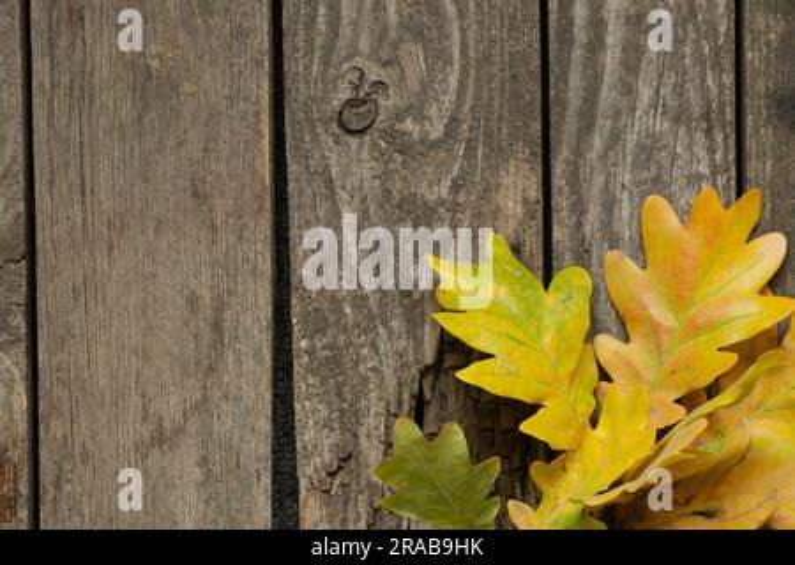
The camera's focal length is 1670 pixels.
[request] the yellow oak leaf at pixel 525,338 how wide
Answer in metres. Round it. Return JSON.
[reply] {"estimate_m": 0.07}
[request] the small green leaf at pixel 439,479 how wide
Answer in metres. Round it. Return JSON.
[reply] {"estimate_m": 0.04}
[request] How long do you think the wood knot at pixel 361,103 is in metres? Round it. Return JSON.
[reply] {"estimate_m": 0.03}
[request] Before the grasp: does the wood knot at pixel 361,103 fit within a 0.04 m grip aperture? Return JSON.
[reply] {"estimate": true}
